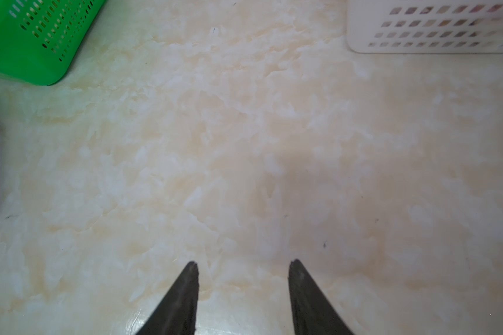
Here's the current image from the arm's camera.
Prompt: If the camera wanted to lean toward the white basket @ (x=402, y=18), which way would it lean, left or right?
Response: Right

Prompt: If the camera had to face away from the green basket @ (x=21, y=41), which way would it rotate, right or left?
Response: Right

